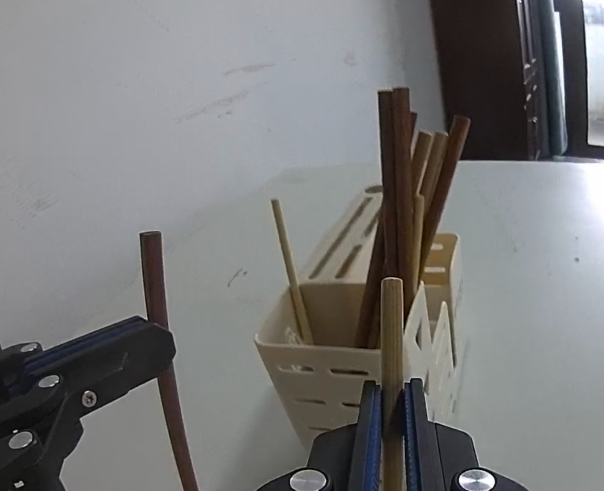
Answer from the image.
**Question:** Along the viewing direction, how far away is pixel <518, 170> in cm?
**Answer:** Around 72.6 centimeters.

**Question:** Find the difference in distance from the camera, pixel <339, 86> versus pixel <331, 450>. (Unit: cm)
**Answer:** Something like 125.2 centimeters.

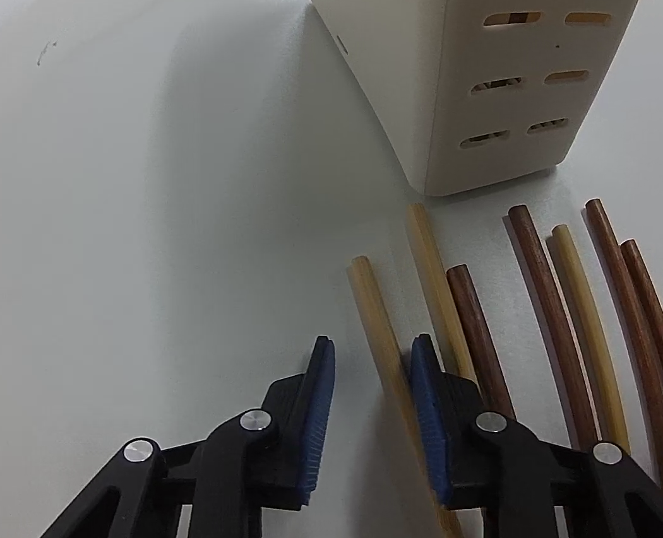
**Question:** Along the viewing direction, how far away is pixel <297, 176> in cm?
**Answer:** Around 15.7 centimeters.

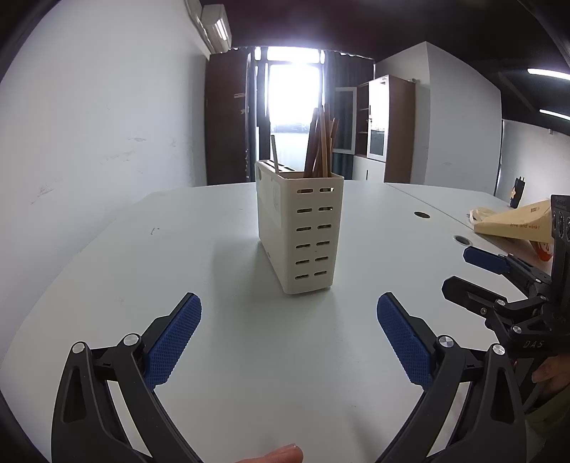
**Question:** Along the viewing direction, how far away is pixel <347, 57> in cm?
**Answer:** Around 233.8 centimeters.

